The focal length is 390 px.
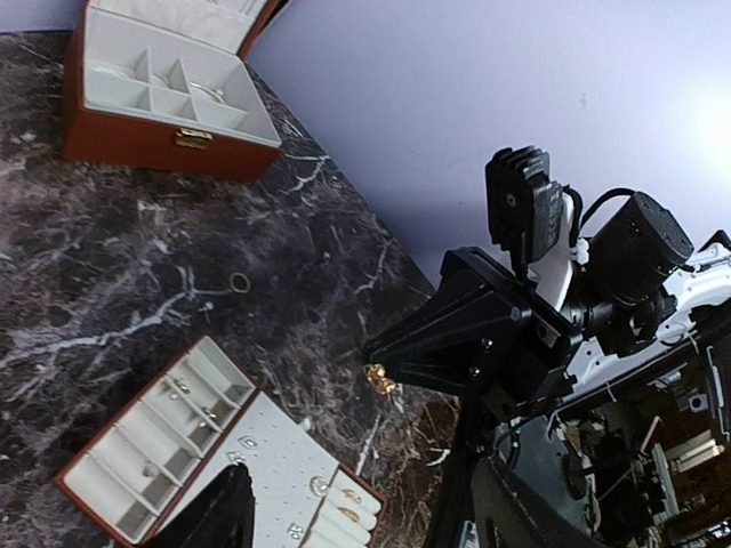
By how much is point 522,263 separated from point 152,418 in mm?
232

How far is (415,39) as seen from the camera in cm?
57.8

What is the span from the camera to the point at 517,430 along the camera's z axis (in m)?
0.564

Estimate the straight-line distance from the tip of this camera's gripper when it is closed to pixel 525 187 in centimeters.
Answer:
13.7

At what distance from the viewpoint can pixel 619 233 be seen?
20.7 cm

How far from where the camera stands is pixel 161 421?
213mm

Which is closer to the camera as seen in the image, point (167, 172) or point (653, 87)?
point (167, 172)

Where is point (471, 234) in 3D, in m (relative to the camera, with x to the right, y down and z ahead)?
(0.204, -0.073, 0.677)

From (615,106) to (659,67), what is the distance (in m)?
0.111

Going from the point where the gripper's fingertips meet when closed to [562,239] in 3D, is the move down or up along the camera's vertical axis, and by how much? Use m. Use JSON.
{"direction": "up", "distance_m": 0.073}

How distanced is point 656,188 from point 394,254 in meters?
0.470

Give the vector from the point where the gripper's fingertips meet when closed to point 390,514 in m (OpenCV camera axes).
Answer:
(0.030, 0.173, 0.233)

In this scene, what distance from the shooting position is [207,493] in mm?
72

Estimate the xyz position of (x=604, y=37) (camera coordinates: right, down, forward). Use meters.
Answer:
(0.397, -0.382, 0.458)

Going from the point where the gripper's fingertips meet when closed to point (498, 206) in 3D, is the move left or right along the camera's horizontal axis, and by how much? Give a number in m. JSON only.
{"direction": "right", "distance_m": 0.069}

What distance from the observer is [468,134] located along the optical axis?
61.2cm

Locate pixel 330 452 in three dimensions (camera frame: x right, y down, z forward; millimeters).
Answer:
(-23, 156, 322)

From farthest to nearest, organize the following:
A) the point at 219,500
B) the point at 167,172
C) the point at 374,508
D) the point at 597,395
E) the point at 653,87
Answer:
the point at 597,395 > the point at 653,87 > the point at 167,172 > the point at 374,508 > the point at 219,500

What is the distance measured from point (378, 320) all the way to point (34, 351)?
1.242 ft

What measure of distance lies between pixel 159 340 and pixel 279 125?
41.8cm

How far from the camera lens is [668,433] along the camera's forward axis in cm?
314.8

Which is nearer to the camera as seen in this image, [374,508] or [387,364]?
[387,364]

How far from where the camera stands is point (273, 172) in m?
0.488

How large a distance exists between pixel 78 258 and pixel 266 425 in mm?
188

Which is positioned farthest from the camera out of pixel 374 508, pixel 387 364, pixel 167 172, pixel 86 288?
pixel 167 172

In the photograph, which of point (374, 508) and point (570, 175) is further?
point (570, 175)

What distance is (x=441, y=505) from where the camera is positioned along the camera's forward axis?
38.0 cm
